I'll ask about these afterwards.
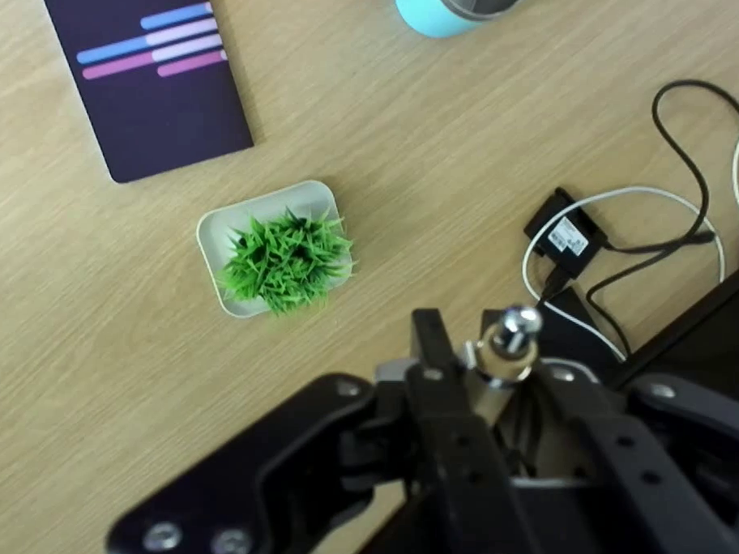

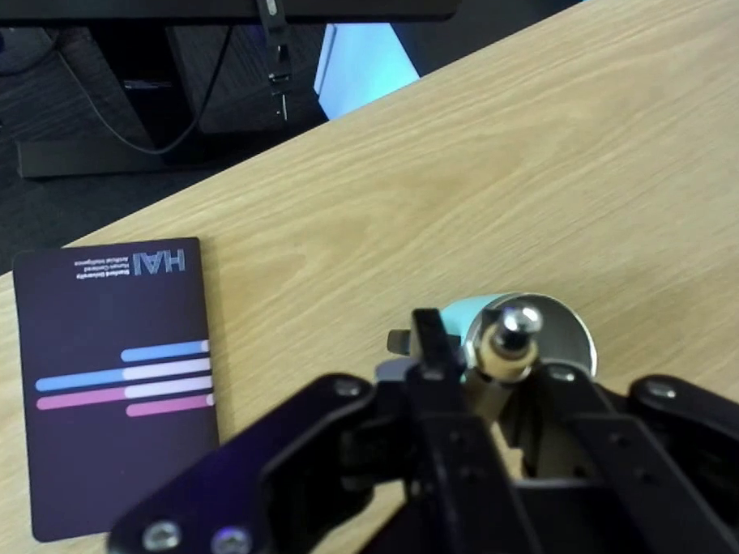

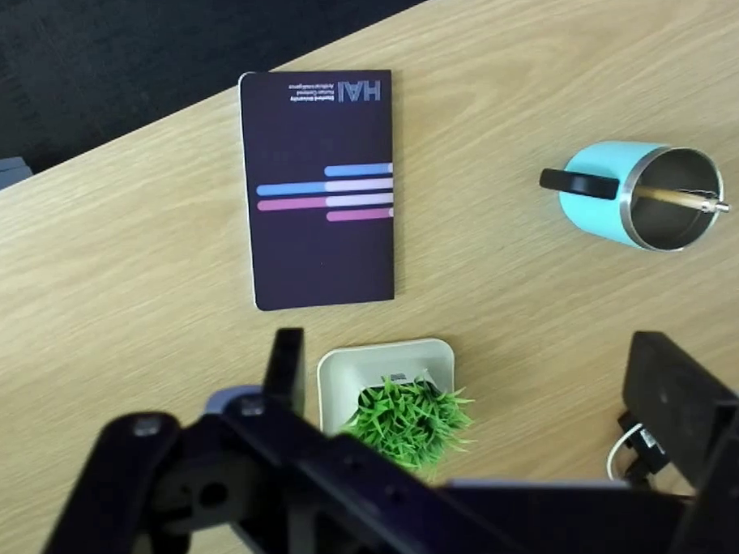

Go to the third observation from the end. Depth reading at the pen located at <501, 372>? The depth of the pen located at <501, 372> is 135 millimeters.
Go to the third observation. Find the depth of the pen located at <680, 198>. The distance between the lens and the pen located at <680, 198> is 510 millimeters.
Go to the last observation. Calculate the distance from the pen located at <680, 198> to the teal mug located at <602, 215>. A straight line from the pen located at <680, 198> to the teal mug located at <602, 215> would be 63 millimeters long.
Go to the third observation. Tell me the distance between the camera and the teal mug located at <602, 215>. Looking through the camera, the teal mug located at <602, 215> is about 524 millimeters away.
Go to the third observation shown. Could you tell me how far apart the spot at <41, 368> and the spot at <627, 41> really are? A string stretched from the spot at <41, 368> to the spot at <627, 41> would measure 629 millimeters.
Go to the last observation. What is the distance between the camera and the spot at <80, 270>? In camera coordinates, the spot at <80, 270> has a depth of 521 millimeters.
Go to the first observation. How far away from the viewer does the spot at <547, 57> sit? The estimated depth of the spot at <547, 57> from the camera is 629 millimeters.
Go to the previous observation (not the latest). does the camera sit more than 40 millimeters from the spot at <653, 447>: yes
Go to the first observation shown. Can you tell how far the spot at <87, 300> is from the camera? Seen from the camera, the spot at <87, 300> lies at a depth of 569 millimeters.
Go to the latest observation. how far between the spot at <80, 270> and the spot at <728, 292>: Going straight from the spot at <80, 270> to the spot at <728, 292> covers 677 millimeters.
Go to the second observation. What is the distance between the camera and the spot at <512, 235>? Measured from the camera, the spot at <512, 235> is 522 millimeters away.
